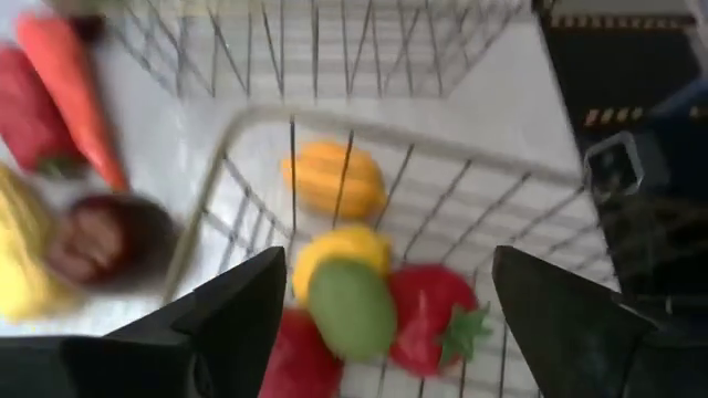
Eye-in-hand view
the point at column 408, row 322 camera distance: 8 inches.
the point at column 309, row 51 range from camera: 12 inches.
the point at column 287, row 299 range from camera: 10 inches.
